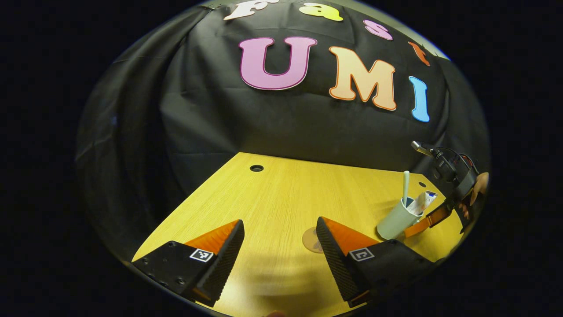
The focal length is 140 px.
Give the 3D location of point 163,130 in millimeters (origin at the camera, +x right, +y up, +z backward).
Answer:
(-632, 183, -544)

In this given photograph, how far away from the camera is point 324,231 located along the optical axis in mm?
112

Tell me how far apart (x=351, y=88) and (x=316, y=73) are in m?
0.156

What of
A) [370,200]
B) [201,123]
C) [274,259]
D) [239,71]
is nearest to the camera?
[274,259]

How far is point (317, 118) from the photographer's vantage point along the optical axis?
21.08 inches

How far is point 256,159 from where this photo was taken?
61.8 cm

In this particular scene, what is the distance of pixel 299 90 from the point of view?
480 millimetres

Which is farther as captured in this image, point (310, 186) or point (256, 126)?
point (256, 126)

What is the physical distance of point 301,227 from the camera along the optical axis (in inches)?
11.34

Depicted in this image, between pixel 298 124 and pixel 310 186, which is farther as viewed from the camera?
pixel 298 124

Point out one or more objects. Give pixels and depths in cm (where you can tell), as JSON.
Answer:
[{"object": "coaster", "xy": [312, 240], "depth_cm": 25.0}, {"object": "cup", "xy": [398, 218]}]

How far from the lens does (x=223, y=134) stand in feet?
1.962

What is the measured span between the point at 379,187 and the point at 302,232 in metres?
0.400

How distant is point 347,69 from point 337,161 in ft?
1.564

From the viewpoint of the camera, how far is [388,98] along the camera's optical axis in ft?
1.404

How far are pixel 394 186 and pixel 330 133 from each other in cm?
40.8

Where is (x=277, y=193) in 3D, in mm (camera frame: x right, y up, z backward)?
(-10, -112, -405)

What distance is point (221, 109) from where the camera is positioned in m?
0.538
